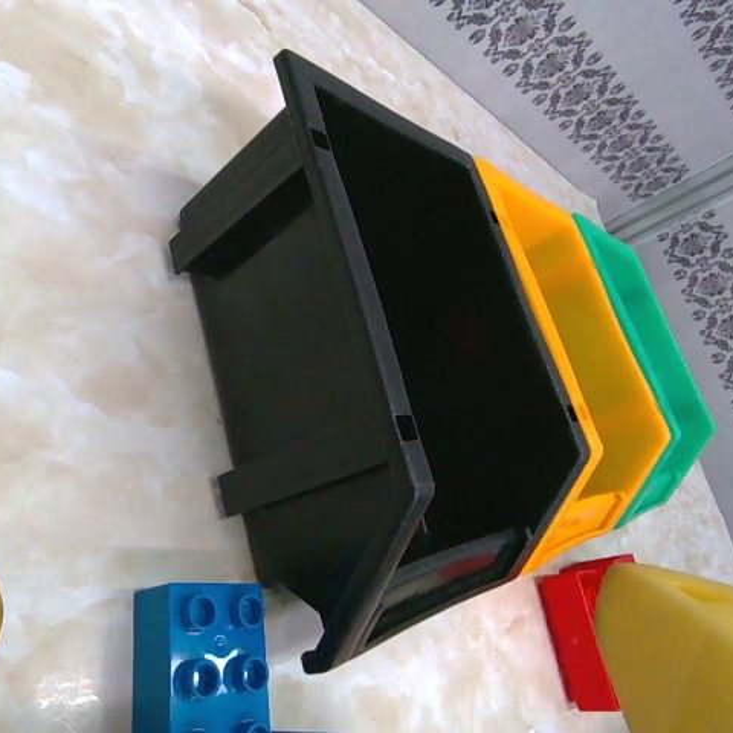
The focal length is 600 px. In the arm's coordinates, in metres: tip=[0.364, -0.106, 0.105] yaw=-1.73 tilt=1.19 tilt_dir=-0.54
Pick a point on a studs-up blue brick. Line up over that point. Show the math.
Studs-up blue brick: at (199, 632)
Spot straight below the gripper: (49, 653)
Error right in the picture ≈ 0.030 m
Error up in the picture ≈ 0.006 m
Picture right, in the arm's axes = (cos(yaw), sin(yaw)) = (cos(-1.73), sin(-1.73)) = (-0.159, -0.987)
Picture up, in the arm's axes = (-sin(yaw), cos(yaw)) = (0.987, -0.159)
Move = error right × picture right + error up × picture up = 0.030 × (-0.159, -0.987) + 0.006 × (0.987, -0.159) = (0.001, -0.031) m
Goal = tip + move = (0.364, -0.106) + (0.001, -0.031) = (0.365, -0.137) m
Distance to move = √(0.001² + (-0.031)²) = 0.031 m
Lined up before moving (within 0.02 m)? 0.031 ≥ 0.02, so no
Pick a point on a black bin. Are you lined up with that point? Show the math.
Black bin: at (410, 446)
Spot straight below the gripper: (49, 653)
Error right in the picture ≈ 0.047 m
Error up in the picture ≈ 0.044 m
Picture right, in the arm's axes = (cos(yaw), sin(yaw)) = (cos(-1.73), sin(-1.73)) = (-0.159, -0.987)
Picture up, in the arm's axes = (-sin(yaw), cos(yaw)) = (0.987, -0.159)
Move = error right × picture right + error up × picture up = 0.047 × (-0.159, -0.987) + 0.044 × (0.987, -0.159) = (0.036, -0.053) m
Goal = tip + move = (0.364, -0.106) + (0.036, -0.053) = (0.400, -0.159) m
Distance to move = √(0.036² + (-0.053)²) = 0.064 m
Lined up (within 0.02 m)? 0.064 ≥ 0.02, so no
